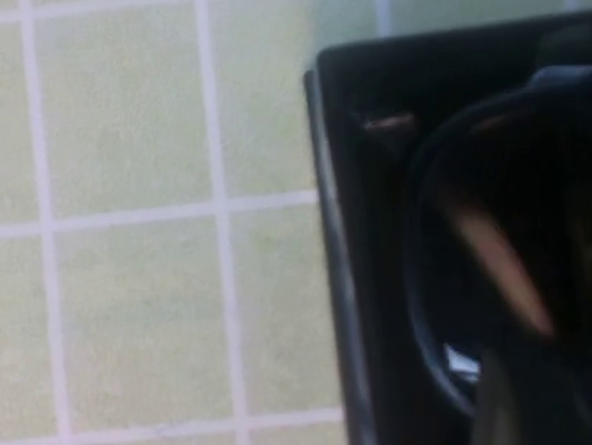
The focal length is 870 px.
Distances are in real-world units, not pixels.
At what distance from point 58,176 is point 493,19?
99 millimetres

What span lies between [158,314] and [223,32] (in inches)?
2.45

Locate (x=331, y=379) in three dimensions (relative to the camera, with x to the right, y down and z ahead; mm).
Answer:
(7, 33, 185)

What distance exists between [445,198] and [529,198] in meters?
0.014

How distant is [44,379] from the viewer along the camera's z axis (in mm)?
185

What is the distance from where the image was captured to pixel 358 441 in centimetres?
18.3

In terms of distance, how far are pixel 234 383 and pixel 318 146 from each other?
53mm

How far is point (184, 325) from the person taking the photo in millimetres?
186

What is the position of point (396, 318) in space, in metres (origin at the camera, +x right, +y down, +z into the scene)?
(0.018, 0.017, 0.158)

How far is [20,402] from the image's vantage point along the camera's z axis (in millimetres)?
185

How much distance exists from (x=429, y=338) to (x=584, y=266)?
0.096 ft

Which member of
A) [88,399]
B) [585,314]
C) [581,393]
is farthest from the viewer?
[88,399]

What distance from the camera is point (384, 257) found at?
0.159 metres

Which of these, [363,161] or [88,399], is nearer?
[363,161]

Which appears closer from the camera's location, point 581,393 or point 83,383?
point 581,393

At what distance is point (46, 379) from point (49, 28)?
7.6cm

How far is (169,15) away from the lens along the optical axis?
0.190m

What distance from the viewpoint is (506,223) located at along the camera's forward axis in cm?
15.7

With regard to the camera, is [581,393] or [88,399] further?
[88,399]

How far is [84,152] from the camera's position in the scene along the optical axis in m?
0.188

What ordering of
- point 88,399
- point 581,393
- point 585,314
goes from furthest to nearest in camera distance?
point 88,399
point 585,314
point 581,393

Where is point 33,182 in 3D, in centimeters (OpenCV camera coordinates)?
(-5.7, -0.9, 18.8)

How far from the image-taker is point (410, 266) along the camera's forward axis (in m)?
0.158
